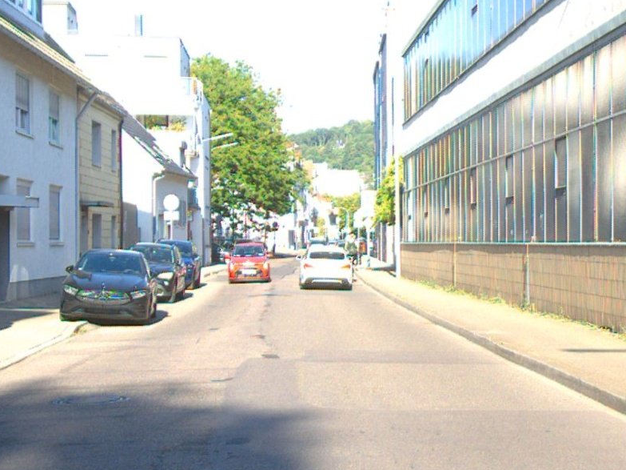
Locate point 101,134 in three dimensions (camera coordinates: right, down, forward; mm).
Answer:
(-7391, -3314, 45537)

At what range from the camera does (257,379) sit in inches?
592

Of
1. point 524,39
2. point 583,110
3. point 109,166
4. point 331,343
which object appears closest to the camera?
point 331,343

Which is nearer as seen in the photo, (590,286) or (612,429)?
(612,429)

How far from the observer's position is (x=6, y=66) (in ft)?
106

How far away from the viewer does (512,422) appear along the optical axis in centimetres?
1132

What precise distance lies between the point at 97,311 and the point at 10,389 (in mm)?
10773

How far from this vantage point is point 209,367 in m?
16.9

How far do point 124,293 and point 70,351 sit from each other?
204 inches

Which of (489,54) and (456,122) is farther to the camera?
(456,122)

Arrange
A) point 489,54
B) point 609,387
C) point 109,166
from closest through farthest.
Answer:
point 609,387 < point 489,54 < point 109,166

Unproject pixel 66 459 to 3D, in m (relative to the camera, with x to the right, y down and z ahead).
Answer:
(-1.84, 1.61, 9.79)

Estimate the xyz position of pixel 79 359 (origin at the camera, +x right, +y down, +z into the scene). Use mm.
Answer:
(-3419, 1736, 19163)

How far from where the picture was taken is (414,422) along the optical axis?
37.2 feet

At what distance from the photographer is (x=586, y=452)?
31.9 ft

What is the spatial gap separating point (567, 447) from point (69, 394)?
645 cm

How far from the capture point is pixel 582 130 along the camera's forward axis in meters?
22.5

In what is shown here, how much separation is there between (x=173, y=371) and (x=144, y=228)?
138ft

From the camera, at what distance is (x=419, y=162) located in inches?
1825

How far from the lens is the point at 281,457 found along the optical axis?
950 centimetres

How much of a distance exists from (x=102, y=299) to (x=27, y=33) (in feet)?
38.9

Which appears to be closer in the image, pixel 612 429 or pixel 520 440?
pixel 520 440

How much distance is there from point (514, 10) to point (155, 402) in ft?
58.1
